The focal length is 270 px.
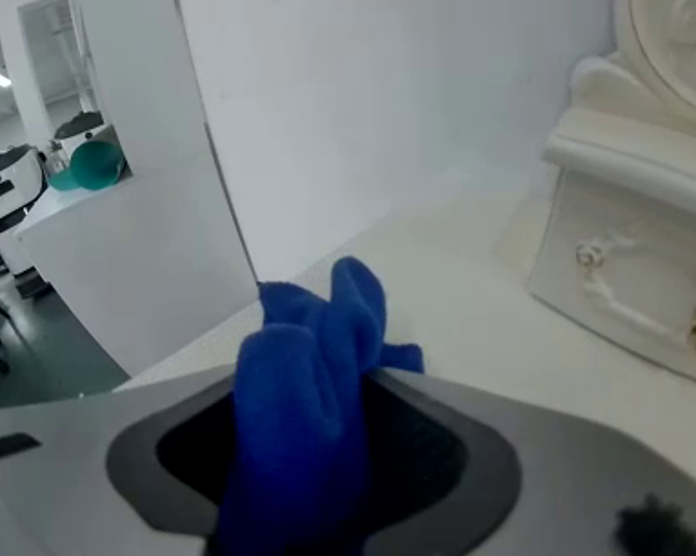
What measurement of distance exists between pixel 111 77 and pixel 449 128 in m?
0.755

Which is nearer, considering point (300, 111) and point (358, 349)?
point (358, 349)

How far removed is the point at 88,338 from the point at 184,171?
118.9cm

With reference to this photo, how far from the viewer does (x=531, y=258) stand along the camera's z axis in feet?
0.565

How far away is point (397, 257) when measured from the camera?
19.4cm

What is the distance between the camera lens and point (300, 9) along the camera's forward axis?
0.264m

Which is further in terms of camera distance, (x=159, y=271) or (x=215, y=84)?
(x=159, y=271)

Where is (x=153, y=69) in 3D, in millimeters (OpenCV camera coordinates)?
(-486, -512, 461)

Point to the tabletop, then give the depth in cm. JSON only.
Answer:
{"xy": [460, 246], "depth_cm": 19.5}

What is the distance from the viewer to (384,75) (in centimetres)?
26.3

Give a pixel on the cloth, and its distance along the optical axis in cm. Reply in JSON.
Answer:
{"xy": [306, 393], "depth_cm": 8.0}

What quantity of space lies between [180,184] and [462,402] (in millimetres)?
831

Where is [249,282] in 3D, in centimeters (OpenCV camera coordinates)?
(-37.4, 2.4, 101.1)

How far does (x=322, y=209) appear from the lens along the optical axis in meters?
0.492

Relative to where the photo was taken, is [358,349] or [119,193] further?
[119,193]

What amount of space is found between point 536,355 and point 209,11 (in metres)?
0.746

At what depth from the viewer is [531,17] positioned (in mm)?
143

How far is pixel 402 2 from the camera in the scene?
19.5cm

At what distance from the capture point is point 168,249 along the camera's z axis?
71.8cm
